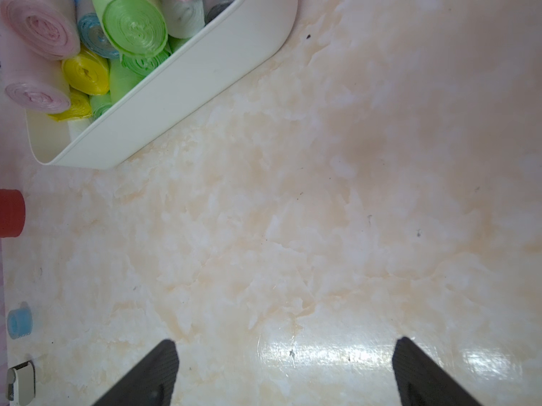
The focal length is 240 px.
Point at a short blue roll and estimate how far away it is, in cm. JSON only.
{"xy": [18, 324], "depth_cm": 45.6}
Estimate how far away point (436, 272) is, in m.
0.189
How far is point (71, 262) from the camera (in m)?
0.408
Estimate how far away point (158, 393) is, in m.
0.083
